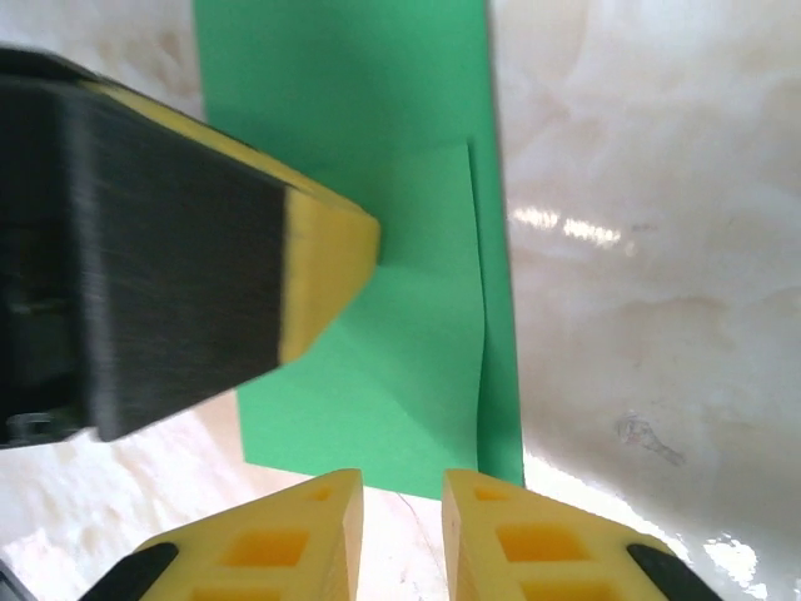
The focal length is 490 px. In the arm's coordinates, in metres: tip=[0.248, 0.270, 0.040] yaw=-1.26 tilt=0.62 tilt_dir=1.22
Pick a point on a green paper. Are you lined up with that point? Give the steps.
Green paper: pixel (321, 82)
Spot straight below the gripper: (468, 439)
Error right in the picture: about -0.041 m
Error up in the picture: about 0.091 m
Picture right, in the arm's axes = (cos(yaw), sin(yaw)) = (cos(-1.26), sin(-1.26)) = (0.306, -0.952)
Picture up, in the arm's axes = (-sin(yaw), cos(yaw)) = (0.952, 0.306)
Move = error right * picture right + error up * picture up = -0.041 * (0.306, -0.952) + 0.091 * (0.952, 0.306) = (0.074, 0.067) m
Goal = tip + move = (0.248, 0.270) + (0.074, 0.067) = (0.322, 0.337) m
Distance to move = sqrt(0.074^2 + 0.067^2) = 0.100 m
Lined up (within 0.02 m)? 0.100 >= 0.02, so no
